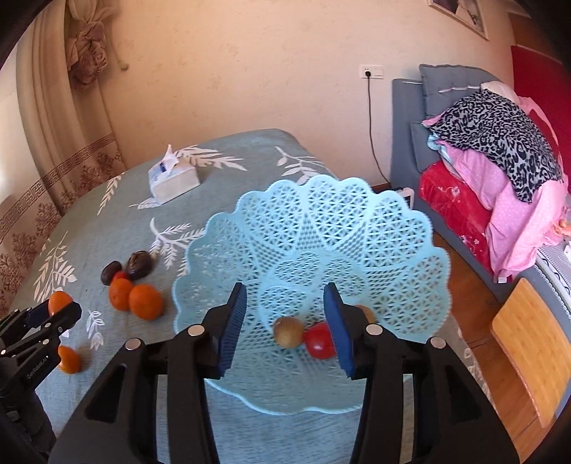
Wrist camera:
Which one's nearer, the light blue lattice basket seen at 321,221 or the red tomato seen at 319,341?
the red tomato

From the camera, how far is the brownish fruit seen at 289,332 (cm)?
15.0 centimetres

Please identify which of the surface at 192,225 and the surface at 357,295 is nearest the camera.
the surface at 357,295

